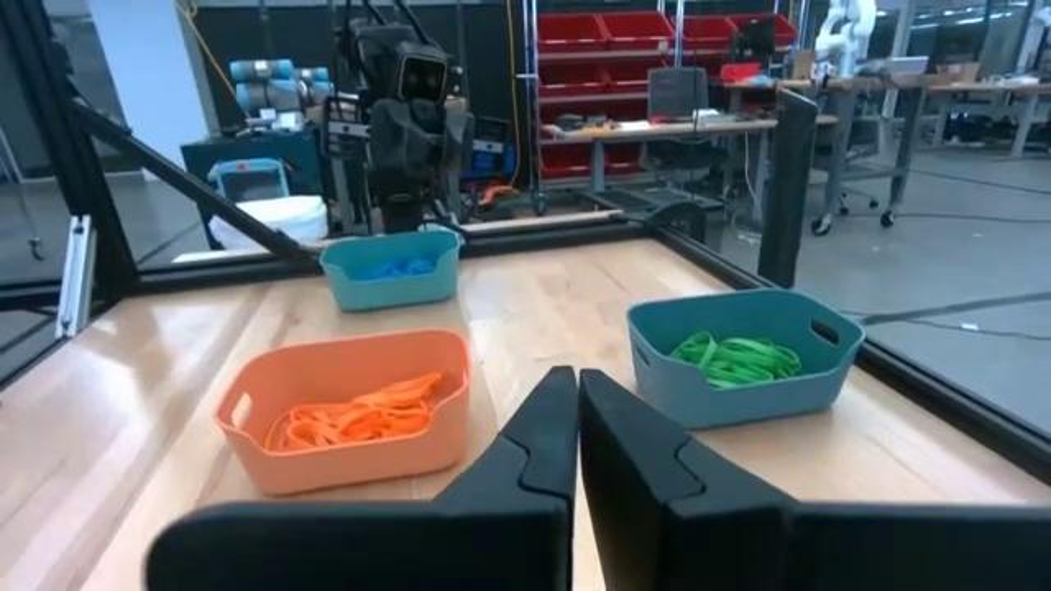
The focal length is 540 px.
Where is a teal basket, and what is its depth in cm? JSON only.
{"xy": [779, 314], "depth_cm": 44.0}
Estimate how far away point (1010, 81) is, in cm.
334.3
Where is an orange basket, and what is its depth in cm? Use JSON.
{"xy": [316, 371], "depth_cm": 39.2}
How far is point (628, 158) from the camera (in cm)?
369.5
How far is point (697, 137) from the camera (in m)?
3.38
